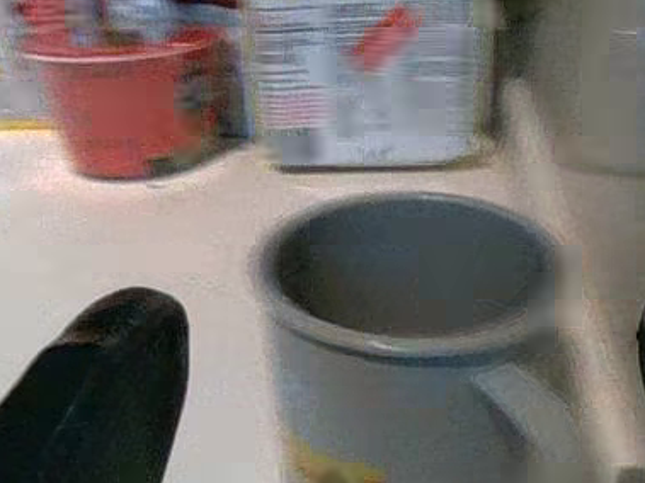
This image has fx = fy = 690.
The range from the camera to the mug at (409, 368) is 14 centimetres.
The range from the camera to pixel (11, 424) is 7 centimetres.
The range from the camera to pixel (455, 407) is 15 centimetres.
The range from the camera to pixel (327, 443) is 17 centimetres.
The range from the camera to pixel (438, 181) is 41 centimetres.
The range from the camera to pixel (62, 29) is 51 centimetres.
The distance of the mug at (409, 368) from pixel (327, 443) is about 4 centimetres.
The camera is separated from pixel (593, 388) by 20 centimetres.
